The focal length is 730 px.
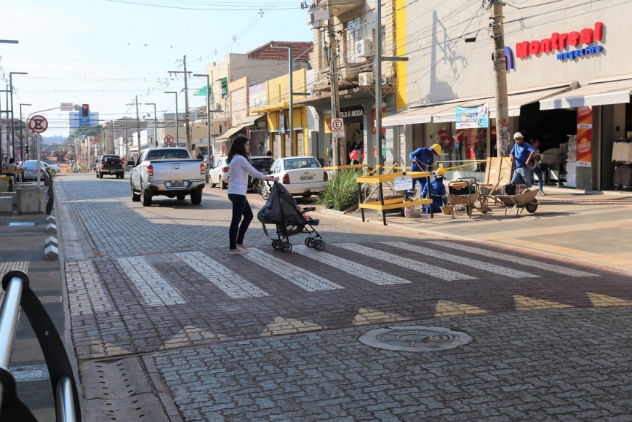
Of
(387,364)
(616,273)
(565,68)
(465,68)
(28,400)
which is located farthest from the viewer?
(465,68)

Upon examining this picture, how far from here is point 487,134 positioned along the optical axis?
26649 mm

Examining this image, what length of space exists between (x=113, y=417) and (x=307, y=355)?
1782 millimetres

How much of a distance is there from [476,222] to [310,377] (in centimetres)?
1130

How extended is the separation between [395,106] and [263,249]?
2192cm

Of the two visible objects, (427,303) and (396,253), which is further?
(396,253)

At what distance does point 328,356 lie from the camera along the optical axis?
613 cm

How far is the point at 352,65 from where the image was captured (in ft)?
114

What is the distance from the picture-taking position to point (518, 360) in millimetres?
5909

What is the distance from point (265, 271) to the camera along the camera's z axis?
10.2m

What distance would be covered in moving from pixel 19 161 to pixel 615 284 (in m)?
70.3

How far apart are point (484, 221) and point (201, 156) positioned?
39.1m

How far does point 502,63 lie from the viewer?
1878 cm

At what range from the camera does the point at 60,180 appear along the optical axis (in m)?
53.6

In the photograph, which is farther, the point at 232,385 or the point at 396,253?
the point at 396,253

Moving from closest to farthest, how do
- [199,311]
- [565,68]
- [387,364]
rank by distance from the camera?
[387,364]
[199,311]
[565,68]

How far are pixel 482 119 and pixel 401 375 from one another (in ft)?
51.3

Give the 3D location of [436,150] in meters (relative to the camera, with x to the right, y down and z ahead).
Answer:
(2.89, -1.46, 17.66)

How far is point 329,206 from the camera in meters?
20.2

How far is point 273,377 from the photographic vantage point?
5.67m

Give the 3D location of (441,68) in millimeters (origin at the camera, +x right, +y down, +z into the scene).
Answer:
(4941, -5649, 28965)

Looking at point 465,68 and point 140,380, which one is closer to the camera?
point 140,380

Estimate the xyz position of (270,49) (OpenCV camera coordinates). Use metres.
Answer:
(-4.30, -15.11, 68.30)
